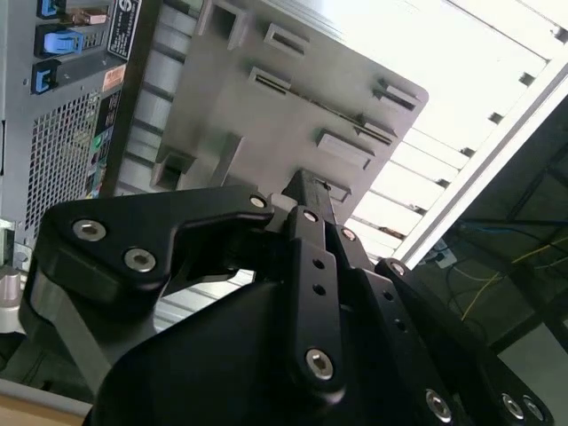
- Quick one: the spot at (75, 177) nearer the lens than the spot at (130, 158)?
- yes
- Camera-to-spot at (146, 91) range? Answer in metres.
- ~0.337 meters
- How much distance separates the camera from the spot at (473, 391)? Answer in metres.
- ~0.086 meters
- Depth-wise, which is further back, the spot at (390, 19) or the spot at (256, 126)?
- the spot at (256, 126)
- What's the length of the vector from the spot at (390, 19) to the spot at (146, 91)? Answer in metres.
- ~0.232 meters
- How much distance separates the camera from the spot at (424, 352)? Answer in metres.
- ~0.081 meters
